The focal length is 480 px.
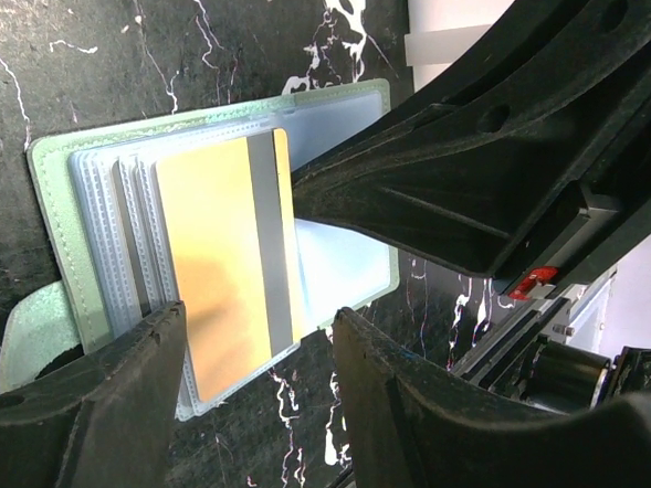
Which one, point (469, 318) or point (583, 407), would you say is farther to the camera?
point (583, 407)

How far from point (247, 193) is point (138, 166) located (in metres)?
0.041

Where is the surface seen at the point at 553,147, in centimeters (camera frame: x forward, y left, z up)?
(14.4, -6.3, 2.7)

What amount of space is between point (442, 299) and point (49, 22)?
0.894 feet

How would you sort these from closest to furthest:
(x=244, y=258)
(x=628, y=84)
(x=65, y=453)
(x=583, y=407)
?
1. (x=65, y=453)
2. (x=628, y=84)
3. (x=244, y=258)
4. (x=583, y=407)

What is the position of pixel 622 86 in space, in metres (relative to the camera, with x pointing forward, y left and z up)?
(0.123, -0.070, 0.037)

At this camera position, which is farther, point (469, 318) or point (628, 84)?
point (469, 318)

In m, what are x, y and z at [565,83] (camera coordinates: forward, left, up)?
(0.123, -0.057, 0.038)

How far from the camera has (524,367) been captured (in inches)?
18.28

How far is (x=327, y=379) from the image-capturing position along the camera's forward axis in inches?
9.59

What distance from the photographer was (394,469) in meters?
0.083

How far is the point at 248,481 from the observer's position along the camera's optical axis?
212 mm

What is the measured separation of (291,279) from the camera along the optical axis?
187 mm

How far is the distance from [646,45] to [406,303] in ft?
0.628

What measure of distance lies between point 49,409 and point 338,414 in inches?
8.35

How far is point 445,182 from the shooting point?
166mm

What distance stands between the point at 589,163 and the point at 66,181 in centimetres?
14.3

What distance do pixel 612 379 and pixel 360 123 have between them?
364 mm

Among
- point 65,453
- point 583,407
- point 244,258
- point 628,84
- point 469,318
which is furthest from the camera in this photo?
point 583,407

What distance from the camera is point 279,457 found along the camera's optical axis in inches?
8.90

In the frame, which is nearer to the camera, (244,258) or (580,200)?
(580,200)

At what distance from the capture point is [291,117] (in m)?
0.182

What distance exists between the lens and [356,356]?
0.114 metres
